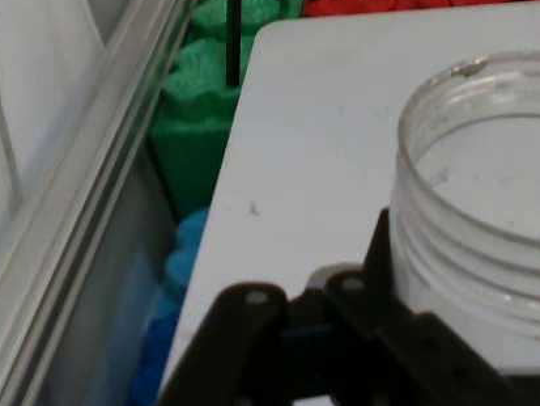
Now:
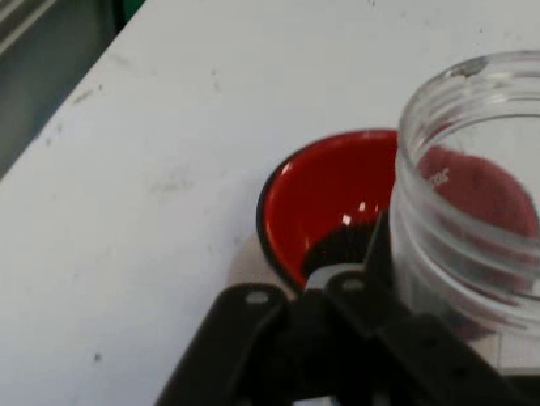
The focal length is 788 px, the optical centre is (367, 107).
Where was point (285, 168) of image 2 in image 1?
out of view
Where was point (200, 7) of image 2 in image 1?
[260, 228]
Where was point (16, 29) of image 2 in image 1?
[74, 286]
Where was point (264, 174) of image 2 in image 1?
out of view
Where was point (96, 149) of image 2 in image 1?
out of view
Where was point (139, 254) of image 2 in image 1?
out of view
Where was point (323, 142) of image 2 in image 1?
out of view
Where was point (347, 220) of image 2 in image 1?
out of view
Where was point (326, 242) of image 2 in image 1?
out of view
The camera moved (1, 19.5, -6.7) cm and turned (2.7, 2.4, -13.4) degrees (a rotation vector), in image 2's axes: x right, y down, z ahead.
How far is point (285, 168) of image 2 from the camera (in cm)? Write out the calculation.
Same point in image 1: out of view, so can't triangulate
Depth ~ 45.6 cm
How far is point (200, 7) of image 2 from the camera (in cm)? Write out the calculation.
Same point in image 1: (260, 228)
Lens distortion: small
Corrected for the turn = (260, 228) rotated by (-2.7, -2.4, 13.4) degrees = (196, 235)
Disparity in y = 235 - 7 = 228 px
Pixels from centre = 235 - 107 = 128 px
Depth = (focal length * move down - pixels from centre * move ahead) / disparity = (788 * 19.5 - 128 * (-6.7)) / 228 = (15366 - (-857.6)) / 228 = 16223.6 / 228 = 71.2 cm
